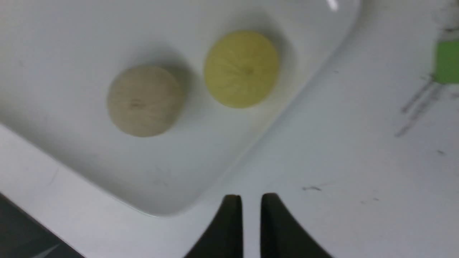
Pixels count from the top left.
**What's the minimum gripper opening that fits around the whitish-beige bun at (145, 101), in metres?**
0.052 metres

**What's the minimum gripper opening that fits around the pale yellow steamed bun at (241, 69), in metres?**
0.054 metres

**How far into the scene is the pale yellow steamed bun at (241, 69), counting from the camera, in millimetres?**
220 millimetres

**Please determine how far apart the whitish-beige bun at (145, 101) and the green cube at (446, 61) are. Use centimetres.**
23.3 centimetres

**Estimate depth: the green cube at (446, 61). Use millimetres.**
257 millimetres

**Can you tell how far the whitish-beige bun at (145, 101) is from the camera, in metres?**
0.222 metres

